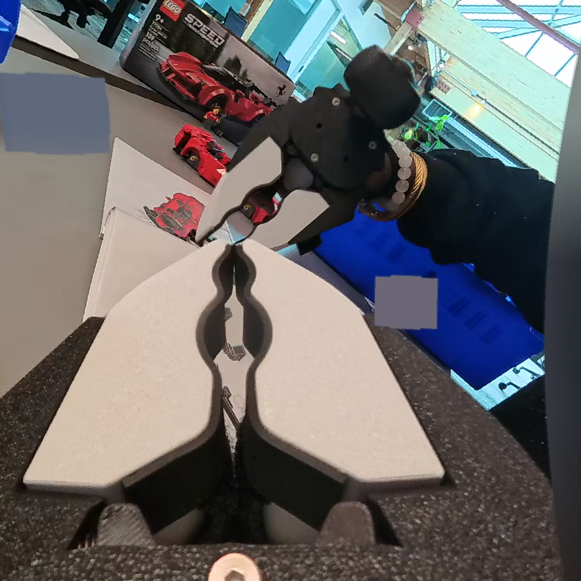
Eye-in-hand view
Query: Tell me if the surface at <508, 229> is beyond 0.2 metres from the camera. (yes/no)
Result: Yes
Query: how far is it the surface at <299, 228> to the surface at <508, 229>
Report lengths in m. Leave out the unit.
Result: 0.237
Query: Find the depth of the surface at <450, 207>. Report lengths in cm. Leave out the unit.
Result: 43.3
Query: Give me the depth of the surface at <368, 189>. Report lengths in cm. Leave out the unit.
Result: 36.2
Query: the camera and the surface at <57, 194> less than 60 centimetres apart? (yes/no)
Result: Yes
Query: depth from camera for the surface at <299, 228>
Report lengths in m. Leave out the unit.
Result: 0.326
